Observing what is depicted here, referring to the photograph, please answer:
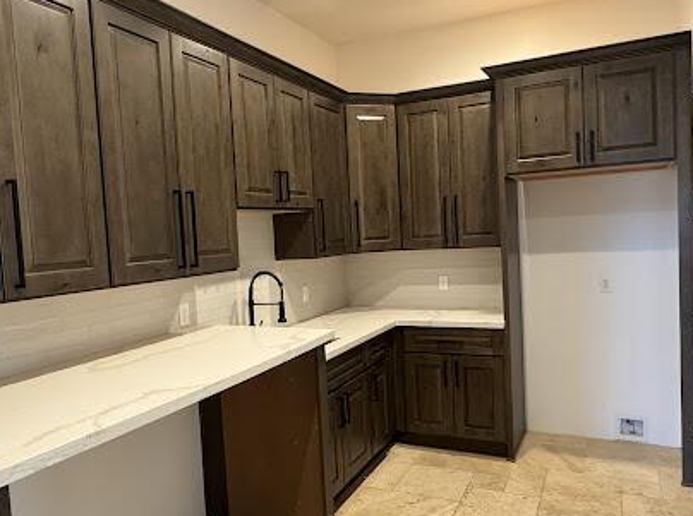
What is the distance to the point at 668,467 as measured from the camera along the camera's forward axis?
339 cm

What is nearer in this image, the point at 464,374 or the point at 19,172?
the point at 19,172

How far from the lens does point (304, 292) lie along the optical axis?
3.85 m

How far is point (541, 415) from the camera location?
4.00m

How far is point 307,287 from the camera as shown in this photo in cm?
390

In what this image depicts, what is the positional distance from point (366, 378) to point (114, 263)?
1.84 metres

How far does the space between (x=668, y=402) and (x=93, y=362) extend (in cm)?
346

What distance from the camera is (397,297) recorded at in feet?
14.2

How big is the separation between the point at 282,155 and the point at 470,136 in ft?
4.38

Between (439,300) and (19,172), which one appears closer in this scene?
(19,172)

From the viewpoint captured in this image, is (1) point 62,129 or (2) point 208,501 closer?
(1) point 62,129

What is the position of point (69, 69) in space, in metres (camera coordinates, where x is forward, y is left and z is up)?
(1.89, 0.95, 0.65)

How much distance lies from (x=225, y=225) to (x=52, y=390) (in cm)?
107

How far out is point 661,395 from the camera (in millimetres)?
3649

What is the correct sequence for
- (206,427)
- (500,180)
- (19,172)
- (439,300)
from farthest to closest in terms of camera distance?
(439,300) → (500,180) → (206,427) → (19,172)

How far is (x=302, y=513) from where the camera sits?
265cm

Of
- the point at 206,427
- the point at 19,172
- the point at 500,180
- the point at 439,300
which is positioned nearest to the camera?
the point at 19,172

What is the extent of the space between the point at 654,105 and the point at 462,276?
1.61 meters

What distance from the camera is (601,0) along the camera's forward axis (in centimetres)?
365

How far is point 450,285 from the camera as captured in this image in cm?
412

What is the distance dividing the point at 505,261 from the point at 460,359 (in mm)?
696

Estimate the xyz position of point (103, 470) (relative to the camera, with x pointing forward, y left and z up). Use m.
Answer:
(2.35, 1.05, -0.92)

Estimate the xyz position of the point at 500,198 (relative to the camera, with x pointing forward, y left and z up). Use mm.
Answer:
(3508, -958, 373)
